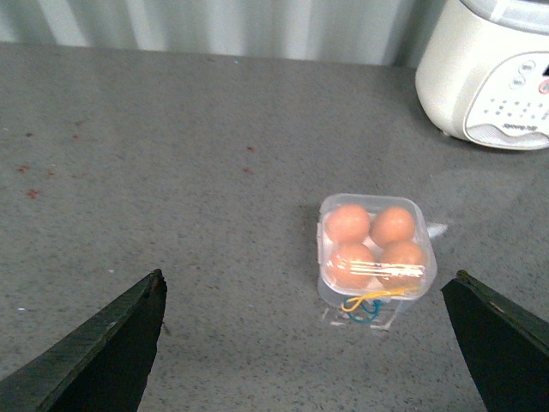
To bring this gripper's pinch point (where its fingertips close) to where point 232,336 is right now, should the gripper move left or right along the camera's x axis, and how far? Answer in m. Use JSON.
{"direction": "left", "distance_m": 0.045}

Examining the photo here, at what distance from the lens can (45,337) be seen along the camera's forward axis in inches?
11.34

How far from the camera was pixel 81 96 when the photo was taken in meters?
0.54

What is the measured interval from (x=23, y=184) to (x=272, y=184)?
0.981 feet

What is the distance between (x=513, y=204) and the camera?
1.409 ft

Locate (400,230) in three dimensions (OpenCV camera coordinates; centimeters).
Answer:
(11.7, 1.8, 31.6)

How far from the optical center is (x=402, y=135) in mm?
519

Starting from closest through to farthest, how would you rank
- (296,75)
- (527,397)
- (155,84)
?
(527,397), (155,84), (296,75)

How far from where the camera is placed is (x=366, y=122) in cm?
53.6

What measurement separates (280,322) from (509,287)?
0.783 feet

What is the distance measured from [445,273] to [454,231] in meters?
0.07

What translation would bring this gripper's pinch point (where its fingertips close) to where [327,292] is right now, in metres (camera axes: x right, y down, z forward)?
(0.040, 0.053, 0.211)

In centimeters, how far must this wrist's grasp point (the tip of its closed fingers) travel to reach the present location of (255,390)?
20.8

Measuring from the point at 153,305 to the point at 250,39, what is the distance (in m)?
0.65

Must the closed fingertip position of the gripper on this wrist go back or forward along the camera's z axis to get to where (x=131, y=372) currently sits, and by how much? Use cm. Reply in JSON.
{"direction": "back", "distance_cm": 2.1}

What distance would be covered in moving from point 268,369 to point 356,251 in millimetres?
122

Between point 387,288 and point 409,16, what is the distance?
53.3cm

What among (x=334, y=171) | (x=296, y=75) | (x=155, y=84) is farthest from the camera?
(x=296, y=75)

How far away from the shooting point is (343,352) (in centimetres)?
29.3

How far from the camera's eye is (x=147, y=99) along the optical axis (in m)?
0.55

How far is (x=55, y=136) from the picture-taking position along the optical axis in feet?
1.54

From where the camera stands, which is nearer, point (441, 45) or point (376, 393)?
point (376, 393)

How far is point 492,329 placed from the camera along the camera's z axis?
8.1cm

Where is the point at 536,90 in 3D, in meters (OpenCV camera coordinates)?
(0.320, -0.147, 0.414)

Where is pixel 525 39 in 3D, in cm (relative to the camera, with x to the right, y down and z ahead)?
(28.5, -19.5, 38.4)

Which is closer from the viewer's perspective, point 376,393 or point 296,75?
point 376,393
